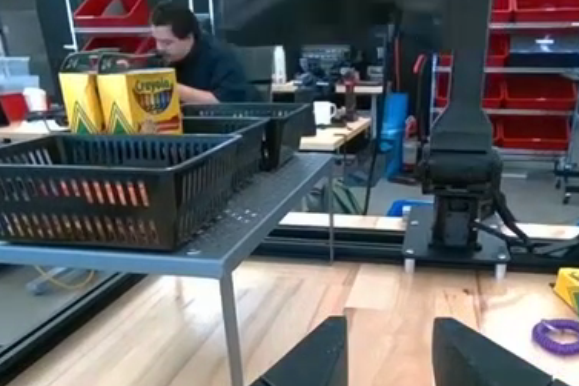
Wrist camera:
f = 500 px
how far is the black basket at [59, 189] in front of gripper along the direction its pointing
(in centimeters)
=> 17.6 cm
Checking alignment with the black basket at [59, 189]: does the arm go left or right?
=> left
